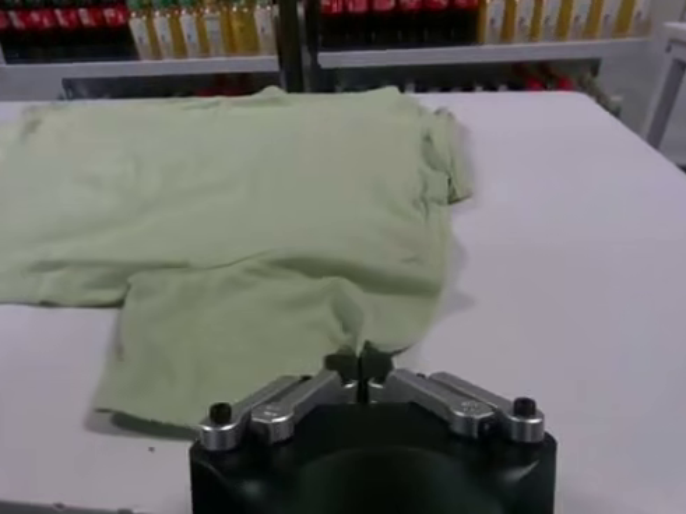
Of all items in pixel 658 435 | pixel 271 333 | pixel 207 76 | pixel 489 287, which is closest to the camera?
pixel 658 435

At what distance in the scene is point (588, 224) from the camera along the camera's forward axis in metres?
0.350

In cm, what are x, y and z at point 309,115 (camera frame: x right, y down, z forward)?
(-4.0, -17.1, 56.0)

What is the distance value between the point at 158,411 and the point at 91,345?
79mm

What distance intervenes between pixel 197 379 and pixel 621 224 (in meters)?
0.318

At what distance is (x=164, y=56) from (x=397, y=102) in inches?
41.07

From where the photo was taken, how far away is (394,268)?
292mm

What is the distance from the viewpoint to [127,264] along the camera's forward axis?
1.046ft

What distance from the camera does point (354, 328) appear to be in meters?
0.255

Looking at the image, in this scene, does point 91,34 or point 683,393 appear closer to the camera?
point 683,393

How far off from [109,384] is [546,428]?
212 millimetres

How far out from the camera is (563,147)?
0.475 metres

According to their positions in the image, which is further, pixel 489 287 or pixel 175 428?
pixel 489 287

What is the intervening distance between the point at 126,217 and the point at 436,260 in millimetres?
256

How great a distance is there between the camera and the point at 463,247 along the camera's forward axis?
333mm

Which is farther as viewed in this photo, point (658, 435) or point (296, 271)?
point (296, 271)

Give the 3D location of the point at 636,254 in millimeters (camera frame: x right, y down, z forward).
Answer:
(201, -1, 314)

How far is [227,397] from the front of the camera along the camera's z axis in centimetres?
22.9

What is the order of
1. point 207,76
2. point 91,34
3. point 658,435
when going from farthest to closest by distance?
point 207,76
point 91,34
point 658,435

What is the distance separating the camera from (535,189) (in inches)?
15.83

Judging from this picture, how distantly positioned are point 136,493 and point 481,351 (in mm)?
177

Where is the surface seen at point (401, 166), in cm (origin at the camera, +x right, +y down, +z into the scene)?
(5.3, -8.2, 42.3)

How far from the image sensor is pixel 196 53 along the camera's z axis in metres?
1.339
